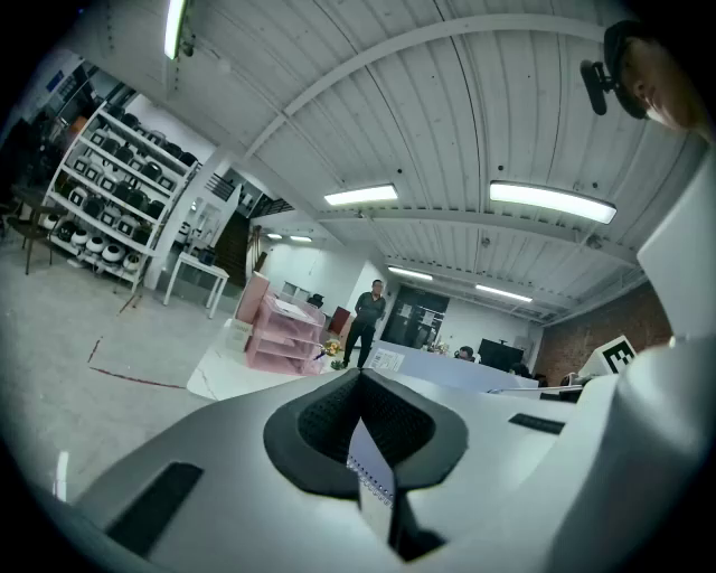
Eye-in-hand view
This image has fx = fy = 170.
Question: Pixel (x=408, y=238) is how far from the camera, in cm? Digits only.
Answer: 345.4

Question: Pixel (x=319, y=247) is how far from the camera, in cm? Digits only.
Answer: 528.7

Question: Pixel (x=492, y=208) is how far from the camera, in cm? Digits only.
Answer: 174.9

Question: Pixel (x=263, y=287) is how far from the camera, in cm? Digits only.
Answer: 65.6

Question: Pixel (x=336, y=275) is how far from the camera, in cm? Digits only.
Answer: 464.3

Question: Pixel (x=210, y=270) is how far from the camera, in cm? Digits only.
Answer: 206.0

